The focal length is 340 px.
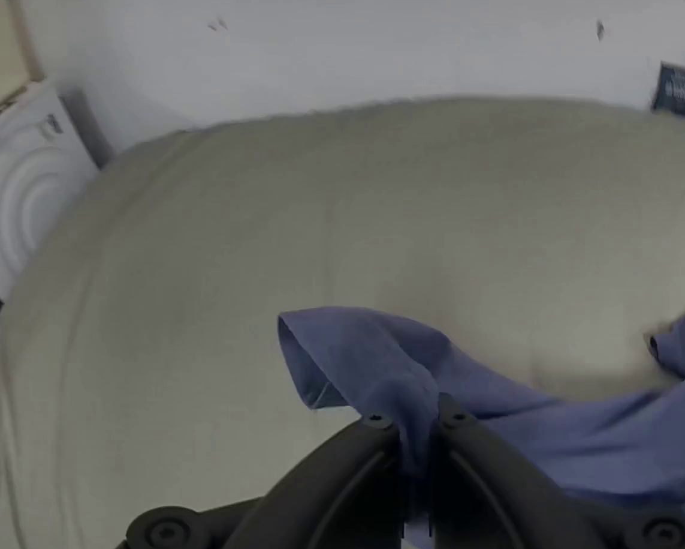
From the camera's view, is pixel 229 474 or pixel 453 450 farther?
pixel 229 474

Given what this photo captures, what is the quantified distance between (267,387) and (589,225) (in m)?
0.459

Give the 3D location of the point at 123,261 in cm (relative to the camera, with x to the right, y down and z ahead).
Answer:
(-40.3, -1.6, 55.1)

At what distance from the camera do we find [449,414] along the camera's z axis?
0.298ft

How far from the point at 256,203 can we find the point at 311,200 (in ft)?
0.327

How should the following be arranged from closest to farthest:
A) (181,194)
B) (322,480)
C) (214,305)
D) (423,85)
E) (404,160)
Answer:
(322,480)
(214,305)
(404,160)
(181,194)
(423,85)

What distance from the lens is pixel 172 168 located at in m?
0.737

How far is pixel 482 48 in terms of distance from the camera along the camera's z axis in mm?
653

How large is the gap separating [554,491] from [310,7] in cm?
91.5

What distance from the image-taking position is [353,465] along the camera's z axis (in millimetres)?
74

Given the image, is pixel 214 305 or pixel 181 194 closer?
pixel 214 305

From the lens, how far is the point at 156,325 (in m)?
0.440

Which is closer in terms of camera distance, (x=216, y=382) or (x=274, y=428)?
(x=274, y=428)

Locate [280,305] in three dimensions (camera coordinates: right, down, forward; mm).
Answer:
(-76, 38, 414)

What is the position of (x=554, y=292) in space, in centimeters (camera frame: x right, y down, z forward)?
(23.8, 2.4, 33.5)

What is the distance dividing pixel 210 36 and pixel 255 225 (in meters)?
0.632

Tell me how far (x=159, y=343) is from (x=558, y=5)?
1.032 meters

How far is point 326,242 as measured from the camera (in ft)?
1.524

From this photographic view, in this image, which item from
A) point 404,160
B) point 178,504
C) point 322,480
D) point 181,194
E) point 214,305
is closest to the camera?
point 322,480

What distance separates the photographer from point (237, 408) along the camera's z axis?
1.125ft

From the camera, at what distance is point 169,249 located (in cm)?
53.7

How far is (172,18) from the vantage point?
0.694m

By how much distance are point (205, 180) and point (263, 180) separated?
153mm
